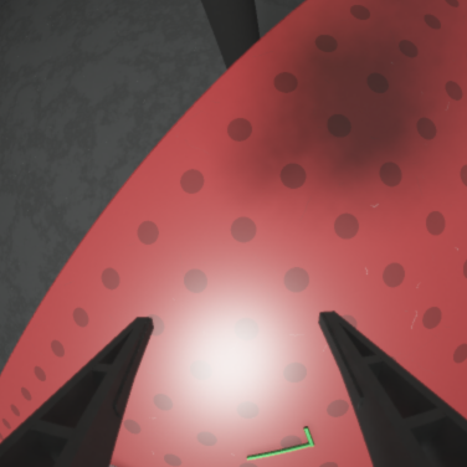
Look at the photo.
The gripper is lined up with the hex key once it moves 4 cm to the right and 15 cm down.
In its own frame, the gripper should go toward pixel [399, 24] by 12 cm to the right and 15 cm up.
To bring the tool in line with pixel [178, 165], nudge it left.
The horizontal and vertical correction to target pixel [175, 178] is 4 cm to the left and 3 cm up.
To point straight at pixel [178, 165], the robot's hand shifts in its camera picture up.
